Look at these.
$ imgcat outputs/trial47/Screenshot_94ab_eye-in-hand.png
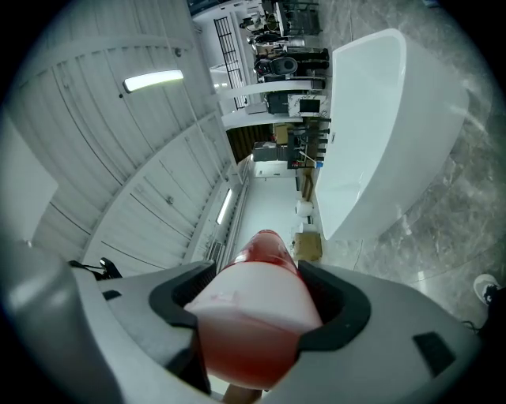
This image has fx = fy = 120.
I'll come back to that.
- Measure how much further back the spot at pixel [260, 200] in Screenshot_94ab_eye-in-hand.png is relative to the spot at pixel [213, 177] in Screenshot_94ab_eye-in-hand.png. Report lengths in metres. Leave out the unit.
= 1.56
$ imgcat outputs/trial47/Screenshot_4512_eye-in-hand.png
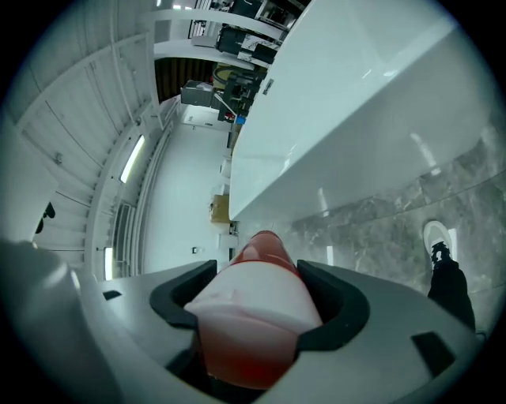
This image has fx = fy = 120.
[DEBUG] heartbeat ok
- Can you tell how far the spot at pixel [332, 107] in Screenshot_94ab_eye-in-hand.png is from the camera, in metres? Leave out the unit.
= 0.74
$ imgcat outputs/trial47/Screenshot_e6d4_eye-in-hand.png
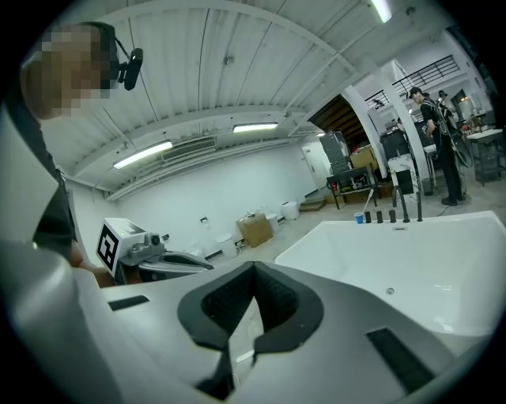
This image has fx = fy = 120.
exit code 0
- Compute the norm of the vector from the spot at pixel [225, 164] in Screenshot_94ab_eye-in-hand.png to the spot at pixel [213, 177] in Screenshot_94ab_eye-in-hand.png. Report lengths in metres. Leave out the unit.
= 0.94
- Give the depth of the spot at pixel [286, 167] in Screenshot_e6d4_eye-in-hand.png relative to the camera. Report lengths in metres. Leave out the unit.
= 4.14
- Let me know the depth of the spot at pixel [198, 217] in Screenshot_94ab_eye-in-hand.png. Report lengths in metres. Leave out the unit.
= 2.67
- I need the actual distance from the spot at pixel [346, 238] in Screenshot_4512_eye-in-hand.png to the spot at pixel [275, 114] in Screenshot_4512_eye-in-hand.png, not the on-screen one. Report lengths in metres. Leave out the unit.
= 0.72
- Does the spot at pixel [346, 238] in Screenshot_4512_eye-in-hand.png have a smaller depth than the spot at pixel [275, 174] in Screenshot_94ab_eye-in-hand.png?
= yep
